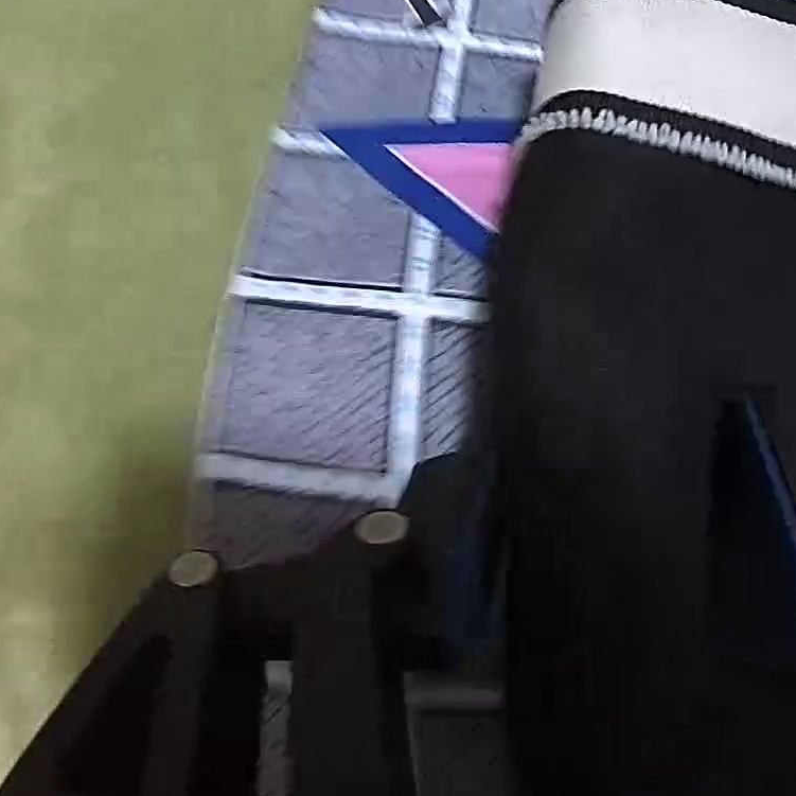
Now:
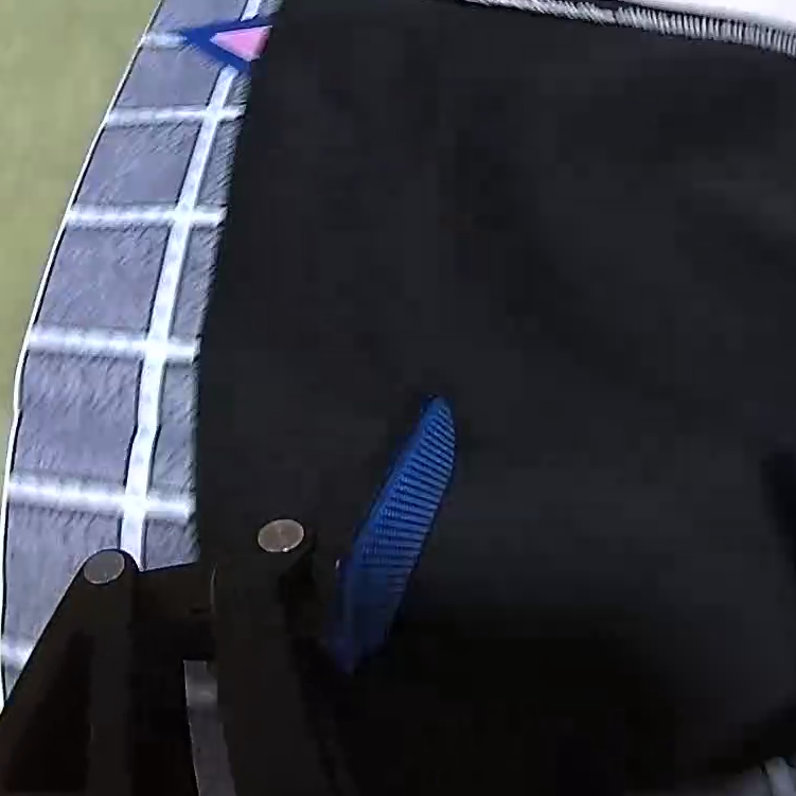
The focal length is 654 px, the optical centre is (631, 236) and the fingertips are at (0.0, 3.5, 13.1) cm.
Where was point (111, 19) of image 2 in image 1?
[219, 69]
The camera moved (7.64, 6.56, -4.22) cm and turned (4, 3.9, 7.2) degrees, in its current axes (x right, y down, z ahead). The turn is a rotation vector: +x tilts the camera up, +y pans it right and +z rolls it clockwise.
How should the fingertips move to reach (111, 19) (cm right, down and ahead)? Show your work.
In image 1: (219, 69)
Lens distortion: too large to triangulate
Depth by eye ≈ 18.4 cm
Right of the camera ≈ -20.3 cm
Down from the camera ≈ -8.5 cm
From the fingertips = (right, down, depth) − fingertips = (-20.3, -8.5, 18.4) − (0.0, 3.5, 13.1) = (-20.3, -12.0, 5.3) cm
Between the fingers? no
